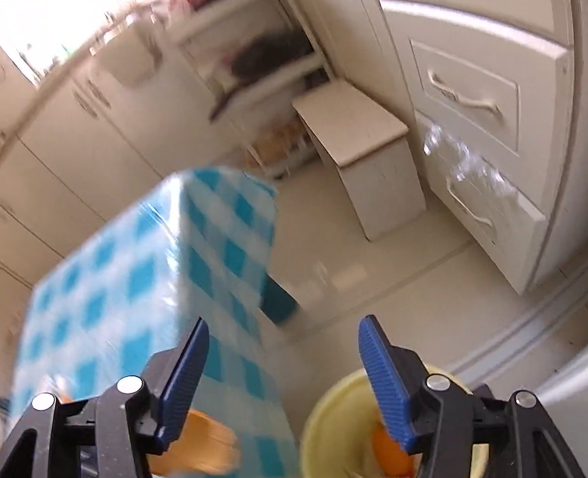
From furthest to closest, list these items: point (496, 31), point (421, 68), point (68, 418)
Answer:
1. point (421, 68)
2. point (496, 31)
3. point (68, 418)

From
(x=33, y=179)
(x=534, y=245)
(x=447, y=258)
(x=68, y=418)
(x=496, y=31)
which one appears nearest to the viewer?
(x=68, y=418)

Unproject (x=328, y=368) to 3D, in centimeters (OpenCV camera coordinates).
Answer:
(7.4, 27.6, 62.8)

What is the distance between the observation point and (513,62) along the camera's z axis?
0.216 metres

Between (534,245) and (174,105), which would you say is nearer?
(534,245)

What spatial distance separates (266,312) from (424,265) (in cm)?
37.9

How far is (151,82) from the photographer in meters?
0.919

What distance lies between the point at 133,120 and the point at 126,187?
308 millimetres

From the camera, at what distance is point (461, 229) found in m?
0.673

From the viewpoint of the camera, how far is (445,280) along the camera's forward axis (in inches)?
24.58

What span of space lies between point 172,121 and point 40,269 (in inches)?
44.12

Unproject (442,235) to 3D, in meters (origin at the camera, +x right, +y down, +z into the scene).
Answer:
(0.355, -0.009, 0.687)

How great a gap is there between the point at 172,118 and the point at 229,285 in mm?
838

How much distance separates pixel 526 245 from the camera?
368 mm

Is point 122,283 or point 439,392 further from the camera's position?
point 122,283

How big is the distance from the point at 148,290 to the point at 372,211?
0.527 meters

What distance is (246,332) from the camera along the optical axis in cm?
45.2

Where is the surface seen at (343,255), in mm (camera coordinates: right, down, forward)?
(124, 41, 785)

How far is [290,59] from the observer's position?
2.742 feet

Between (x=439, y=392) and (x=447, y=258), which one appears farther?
(x=447, y=258)

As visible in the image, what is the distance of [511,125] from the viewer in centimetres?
28.4

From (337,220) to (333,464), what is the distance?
0.630 meters

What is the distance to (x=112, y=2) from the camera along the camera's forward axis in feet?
3.307
